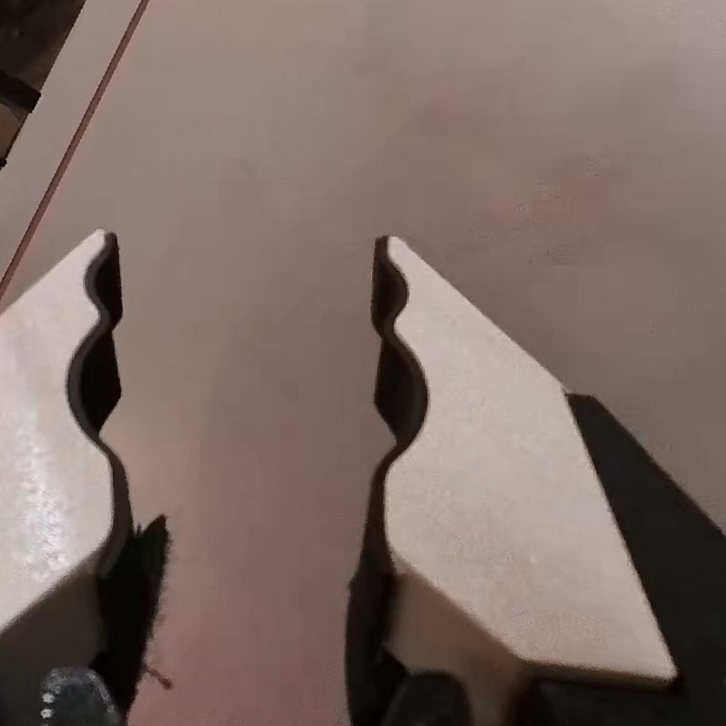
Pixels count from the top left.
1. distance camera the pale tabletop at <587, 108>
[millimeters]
180
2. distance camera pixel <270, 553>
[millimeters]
195
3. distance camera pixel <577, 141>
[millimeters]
179
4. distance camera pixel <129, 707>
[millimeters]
209
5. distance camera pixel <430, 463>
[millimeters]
85
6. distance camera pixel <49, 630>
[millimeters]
64
